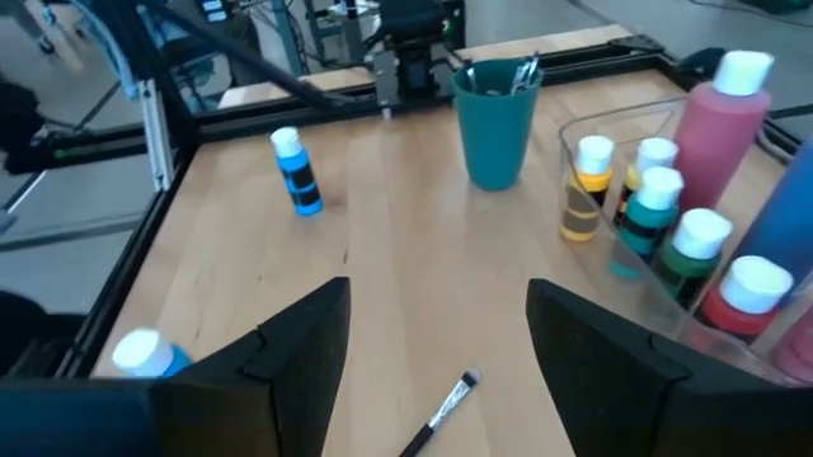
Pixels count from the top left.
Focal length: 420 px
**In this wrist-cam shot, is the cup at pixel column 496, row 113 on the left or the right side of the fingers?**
right

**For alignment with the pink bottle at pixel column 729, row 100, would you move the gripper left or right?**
right

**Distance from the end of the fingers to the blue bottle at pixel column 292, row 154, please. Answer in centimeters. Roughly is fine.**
35 cm

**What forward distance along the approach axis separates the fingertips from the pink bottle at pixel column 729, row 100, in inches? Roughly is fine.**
8 in

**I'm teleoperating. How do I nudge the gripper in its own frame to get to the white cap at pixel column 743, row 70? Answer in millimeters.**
right by 221 mm, up by 57 mm, forward by 205 mm

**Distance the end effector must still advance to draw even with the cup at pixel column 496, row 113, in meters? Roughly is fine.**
0.31 m

